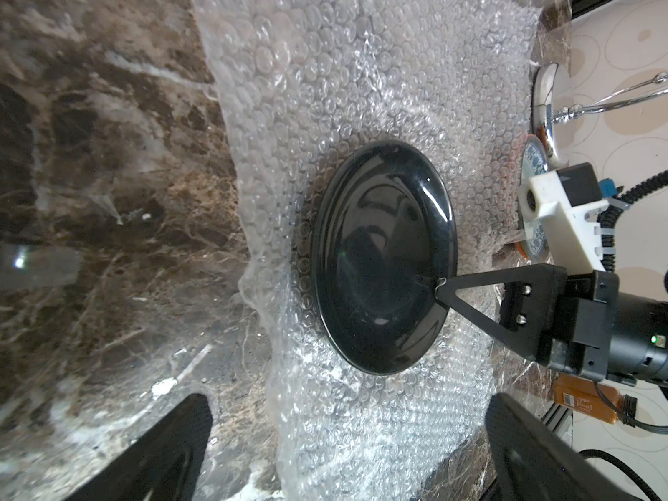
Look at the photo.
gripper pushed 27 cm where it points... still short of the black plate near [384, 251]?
Nope
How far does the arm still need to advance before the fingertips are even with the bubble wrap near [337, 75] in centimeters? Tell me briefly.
Roughly 14.6 cm.
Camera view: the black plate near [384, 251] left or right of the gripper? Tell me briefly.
Right, as far as I can tell.
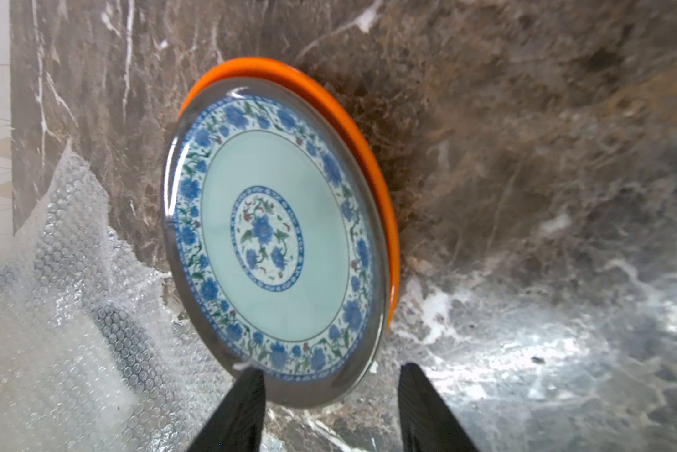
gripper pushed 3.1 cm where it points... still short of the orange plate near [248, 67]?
Yep
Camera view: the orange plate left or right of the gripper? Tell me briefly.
Left, as far as I can tell.
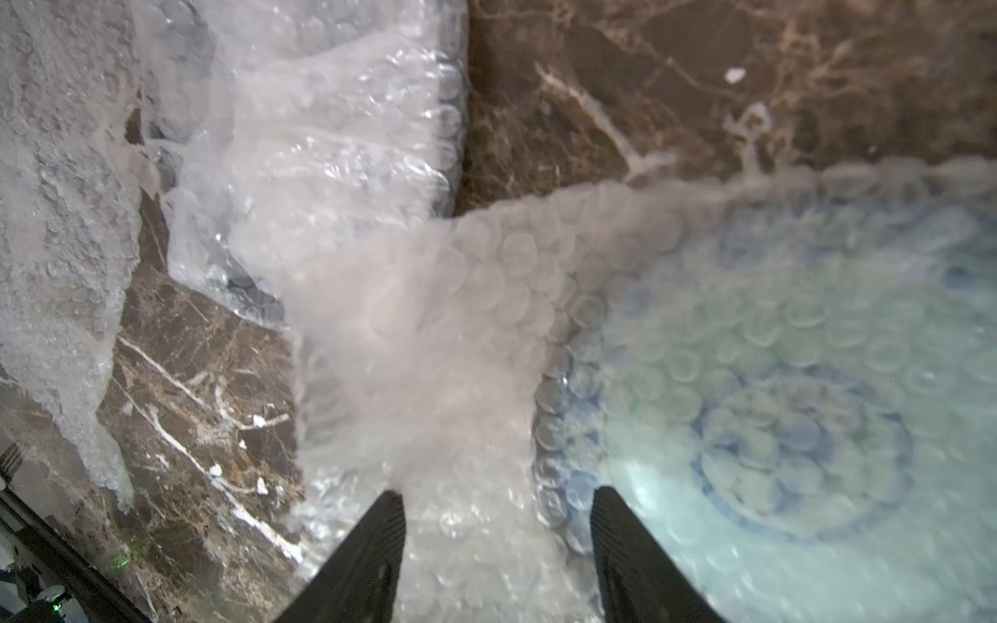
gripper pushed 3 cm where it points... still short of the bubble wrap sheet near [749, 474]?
Nope
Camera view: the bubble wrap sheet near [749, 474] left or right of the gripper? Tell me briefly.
Right, as far as I can tell.
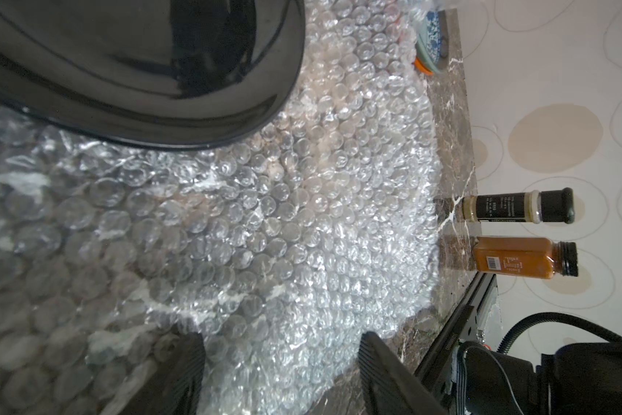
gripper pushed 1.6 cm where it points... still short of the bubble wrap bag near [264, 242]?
Yep
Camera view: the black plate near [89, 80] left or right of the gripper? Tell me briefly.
Left, as far as I can tell.
